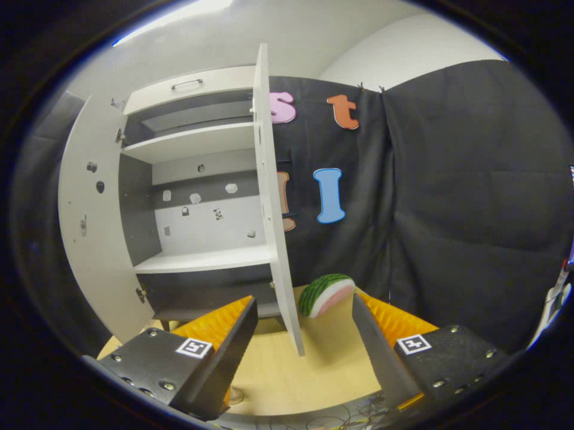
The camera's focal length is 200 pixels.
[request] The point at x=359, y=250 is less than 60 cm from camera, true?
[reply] No
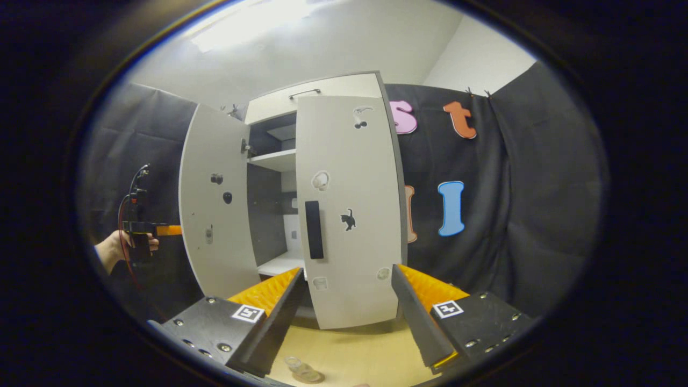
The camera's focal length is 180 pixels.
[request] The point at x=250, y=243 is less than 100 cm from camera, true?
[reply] Yes
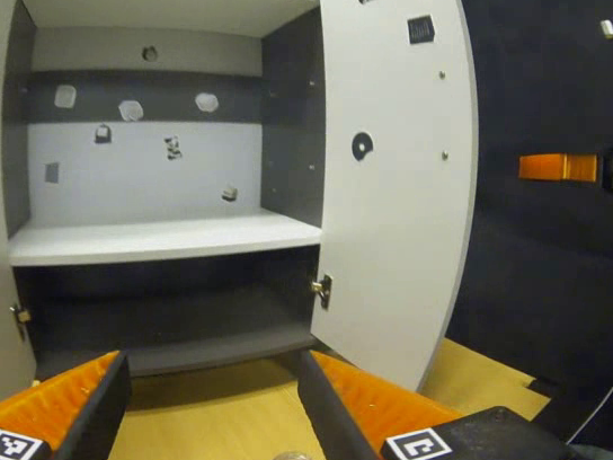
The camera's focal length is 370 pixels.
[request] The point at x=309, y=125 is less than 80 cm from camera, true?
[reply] Yes
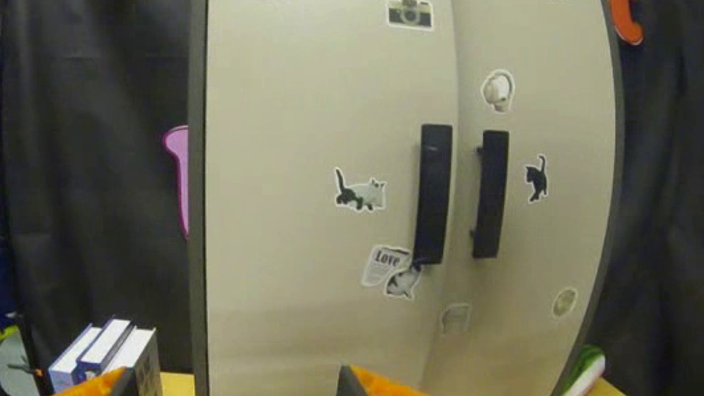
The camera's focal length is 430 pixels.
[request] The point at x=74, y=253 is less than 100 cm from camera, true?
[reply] Yes
